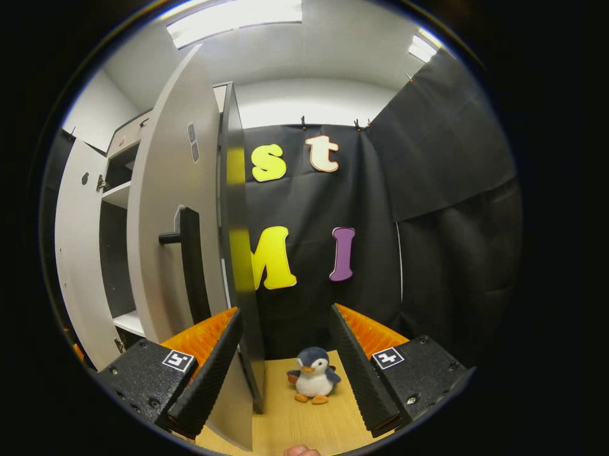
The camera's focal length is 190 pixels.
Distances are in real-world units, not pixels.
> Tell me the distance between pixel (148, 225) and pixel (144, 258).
It comes to 3.1 cm.
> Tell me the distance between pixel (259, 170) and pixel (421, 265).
It comes to 93.1 cm.
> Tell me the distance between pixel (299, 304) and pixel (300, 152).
It comes to 83.5 cm.
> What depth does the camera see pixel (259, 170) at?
Looks like 84.9 cm.
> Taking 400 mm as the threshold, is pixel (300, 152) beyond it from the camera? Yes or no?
Yes
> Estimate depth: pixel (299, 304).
Maybe 80.3 cm.
